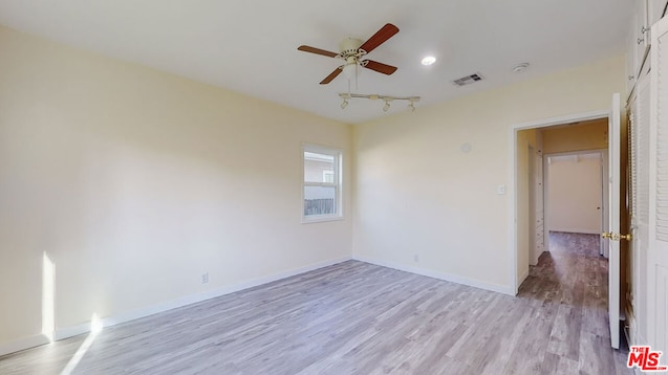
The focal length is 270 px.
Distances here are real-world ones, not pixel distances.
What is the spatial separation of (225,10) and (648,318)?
10.9 ft

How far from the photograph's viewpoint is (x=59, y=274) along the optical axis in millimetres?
2453

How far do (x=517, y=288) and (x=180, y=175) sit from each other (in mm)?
4491

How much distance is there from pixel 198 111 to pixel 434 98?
10.5ft

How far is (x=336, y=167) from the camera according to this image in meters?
5.27

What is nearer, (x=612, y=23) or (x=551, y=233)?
(x=612, y=23)

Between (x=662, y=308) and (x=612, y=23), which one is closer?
(x=662, y=308)

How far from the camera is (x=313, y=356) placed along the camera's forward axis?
7.18ft

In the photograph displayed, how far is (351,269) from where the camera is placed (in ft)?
15.1

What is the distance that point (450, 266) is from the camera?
3.99m

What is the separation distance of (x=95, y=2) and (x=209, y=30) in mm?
753

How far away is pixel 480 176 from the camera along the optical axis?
3.70 meters

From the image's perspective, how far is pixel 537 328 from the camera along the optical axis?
8.52 feet

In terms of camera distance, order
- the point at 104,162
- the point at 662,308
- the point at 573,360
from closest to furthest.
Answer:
the point at 662,308, the point at 573,360, the point at 104,162

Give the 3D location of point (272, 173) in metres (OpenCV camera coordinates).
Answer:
(-0.94, -0.21, 4.10)

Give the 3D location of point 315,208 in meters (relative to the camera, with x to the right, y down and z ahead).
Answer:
(-0.34, 0.39, 4.87)

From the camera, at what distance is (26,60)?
234 cm

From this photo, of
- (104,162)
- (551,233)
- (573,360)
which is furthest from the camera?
(551,233)

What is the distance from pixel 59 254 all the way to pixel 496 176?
483 centimetres

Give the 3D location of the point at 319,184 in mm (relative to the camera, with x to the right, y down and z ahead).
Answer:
(-270, -47, 4918)

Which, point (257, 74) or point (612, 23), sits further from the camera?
point (257, 74)

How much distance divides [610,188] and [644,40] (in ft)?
3.70

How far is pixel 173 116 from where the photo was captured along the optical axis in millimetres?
3144
